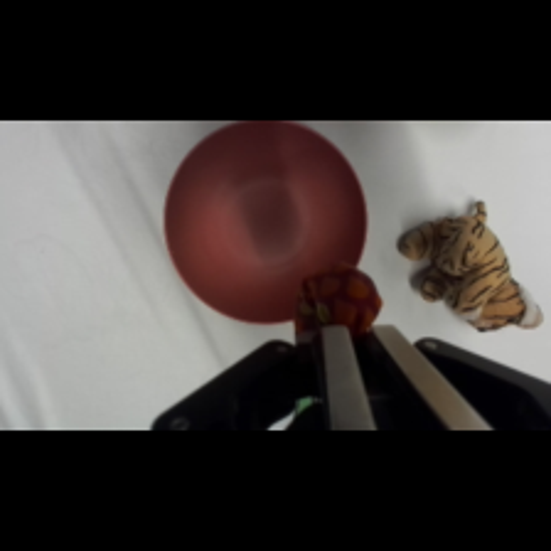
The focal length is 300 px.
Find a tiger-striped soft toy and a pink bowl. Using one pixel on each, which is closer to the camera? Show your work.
Tiger-striped soft toy: at (471, 271), depth: about 26.7 cm
Pink bowl: at (257, 210), depth: about 30.2 cm
Compare the depths: 26.7 < 30.2
Answer: tiger-striped soft toy
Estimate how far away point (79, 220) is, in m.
0.301
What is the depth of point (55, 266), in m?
0.311
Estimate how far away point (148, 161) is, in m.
0.290
